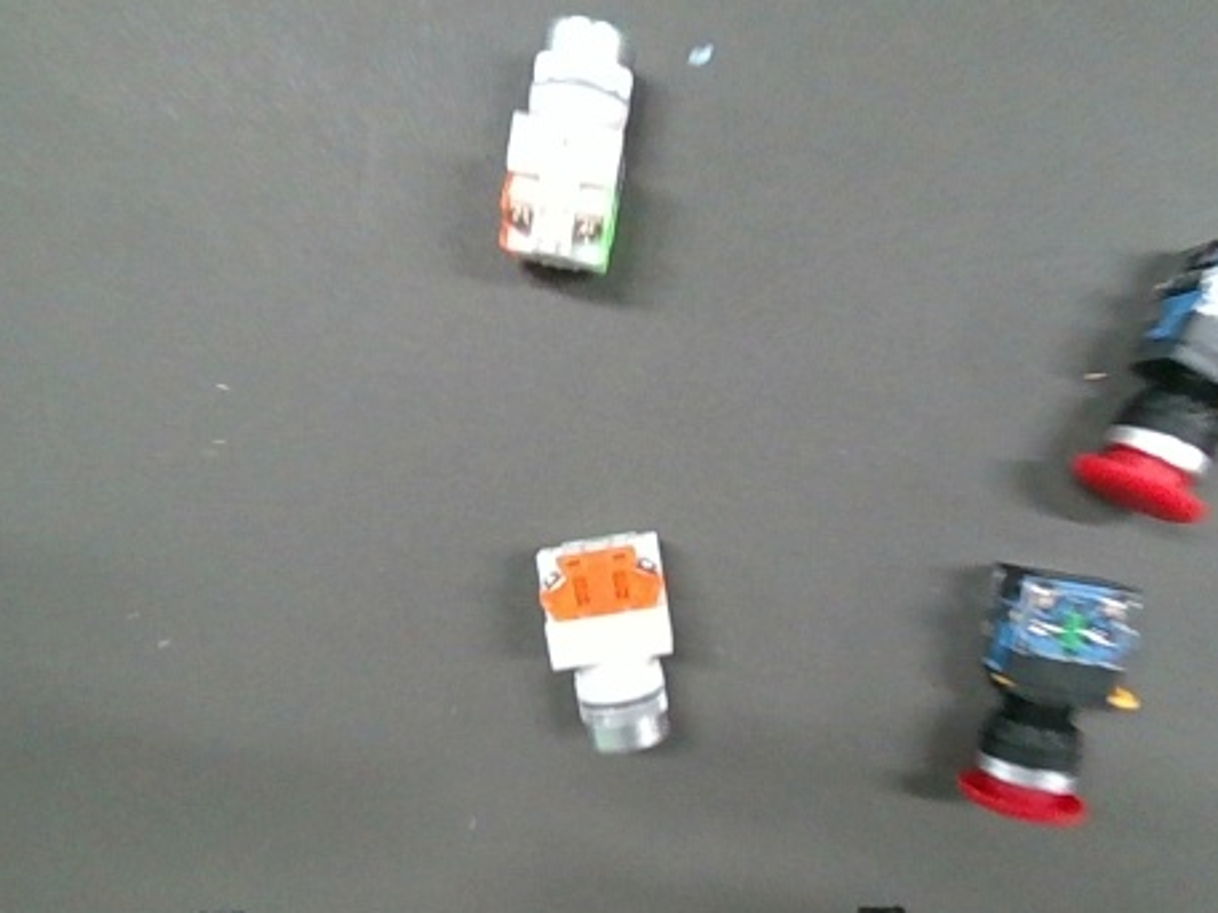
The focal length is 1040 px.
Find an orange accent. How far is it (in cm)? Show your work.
Position in the image: (599, 583)
Edge pixels: (544, 590), (658, 573)
Apparent size = √((658 − 544)² + (590 − 573)²) = 115 px
Real size ≈ 3.4 cm
Depth = focal length × real size / apparent size = 1040 × 3.4 / 115 = 30.7 cm
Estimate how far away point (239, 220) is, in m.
0.313
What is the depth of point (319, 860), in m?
0.353
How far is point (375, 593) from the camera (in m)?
0.335
